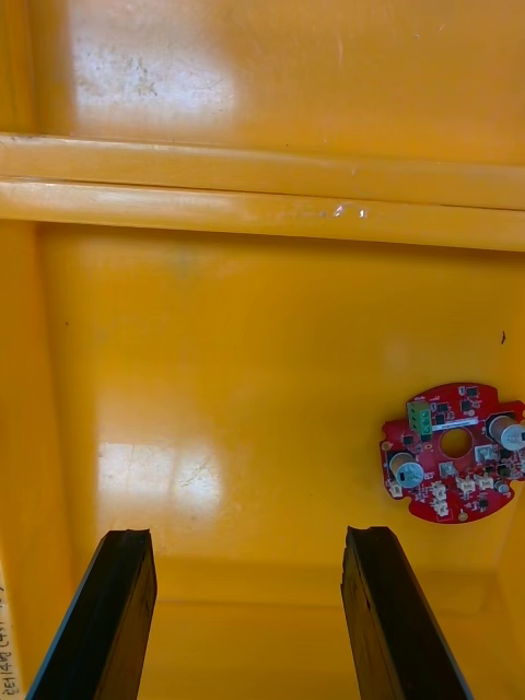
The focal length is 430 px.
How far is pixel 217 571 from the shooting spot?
304 mm

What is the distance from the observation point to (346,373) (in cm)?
25.4

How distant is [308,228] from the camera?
0.538 ft

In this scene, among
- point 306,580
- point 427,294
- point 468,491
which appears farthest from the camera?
point 306,580

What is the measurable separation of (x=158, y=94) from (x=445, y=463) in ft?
0.857

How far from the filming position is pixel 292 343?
9.77 inches

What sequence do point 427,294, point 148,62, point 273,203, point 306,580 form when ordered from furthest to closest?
1. point 306,580
2. point 427,294
3. point 148,62
4. point 273,203

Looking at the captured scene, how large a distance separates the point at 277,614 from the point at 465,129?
0.331 m

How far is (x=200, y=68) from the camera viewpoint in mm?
204

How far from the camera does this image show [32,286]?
0.752 ft

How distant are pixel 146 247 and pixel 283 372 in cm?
10.5

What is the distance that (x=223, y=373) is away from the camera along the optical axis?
0.254m

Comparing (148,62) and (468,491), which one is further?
(468,491)

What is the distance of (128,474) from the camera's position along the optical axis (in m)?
0.278

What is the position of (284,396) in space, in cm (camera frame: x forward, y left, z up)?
(25.9, -2.0, -3.4)

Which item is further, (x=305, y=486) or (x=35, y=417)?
(x=305, y=486)

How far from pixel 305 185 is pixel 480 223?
69 millimetres

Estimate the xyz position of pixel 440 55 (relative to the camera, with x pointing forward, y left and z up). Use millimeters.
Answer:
(201, -89, 135)

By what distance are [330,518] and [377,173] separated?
8.83 inches

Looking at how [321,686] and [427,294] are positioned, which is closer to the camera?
[427,294]

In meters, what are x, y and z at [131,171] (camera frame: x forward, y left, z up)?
(0.158, 0.045, 0.062)

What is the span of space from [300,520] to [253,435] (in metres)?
0.073

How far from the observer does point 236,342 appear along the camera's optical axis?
248 mm
